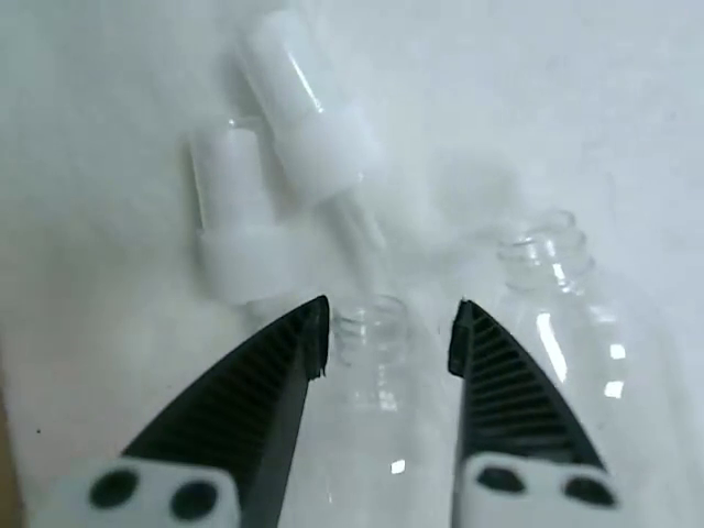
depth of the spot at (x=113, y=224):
16 centimetres
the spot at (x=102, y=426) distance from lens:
18 centimetres
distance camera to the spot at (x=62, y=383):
17 centimetres
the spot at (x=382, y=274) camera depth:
17 centimetres
